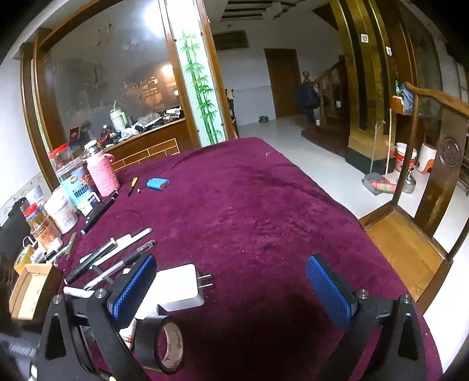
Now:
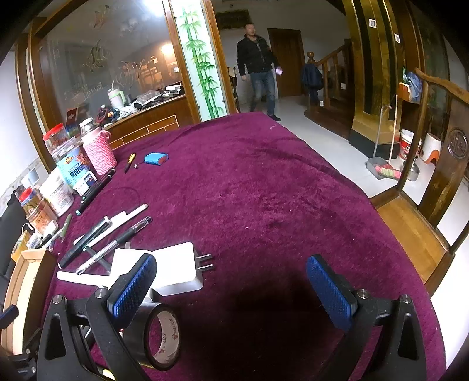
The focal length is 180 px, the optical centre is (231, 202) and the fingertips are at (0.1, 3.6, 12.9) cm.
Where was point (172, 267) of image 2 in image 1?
[177, 285]
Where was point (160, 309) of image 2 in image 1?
[166, 321]
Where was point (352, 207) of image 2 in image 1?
[340, 229]
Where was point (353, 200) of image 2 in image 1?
[341, 222]
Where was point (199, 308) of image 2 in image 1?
[201, 321]
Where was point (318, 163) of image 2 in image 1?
[309, 188]
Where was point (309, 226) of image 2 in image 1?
[299, 247]
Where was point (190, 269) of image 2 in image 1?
[193, 287]
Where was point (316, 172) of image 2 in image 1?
[307, 197]
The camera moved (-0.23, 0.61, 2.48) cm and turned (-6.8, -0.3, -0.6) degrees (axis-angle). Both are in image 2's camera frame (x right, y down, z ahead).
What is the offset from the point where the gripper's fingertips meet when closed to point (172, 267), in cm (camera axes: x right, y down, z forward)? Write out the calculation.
Match in image 1: (177, 285)
Lens distortion: too large to triangulate
Estimated depth ≈ 15.6 cm
Right of the camera ≈ -5.6 cm
Down from the camera ≈ 6.1 cm
From the fingertips = (right, down, depth) - fingertips = (-5.6, 6.1, 15.6) - (0.1, 3.6, 12.9) = (-5.7, 2.5, 2.7) cm
If I closed now, would that point be between the fingertips? no
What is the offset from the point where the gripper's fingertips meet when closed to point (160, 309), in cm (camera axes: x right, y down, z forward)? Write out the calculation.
Match in image 1: (166, 321)
Lens distortion: too large to triangulate
Estimated depth ≈ 10.7 cm
Right of the camera ≈ -5.2 cm
Down from the camera ≈ 7.8 cm
From the fingertips = (right, down, depth) - fingertips = (-5.2, 7.8, 10.7) - (0.1, 3.6, 12.9) = (-5.3, 4.2, -2.2) cm
If I closed now, would that point be between the fingertips? no
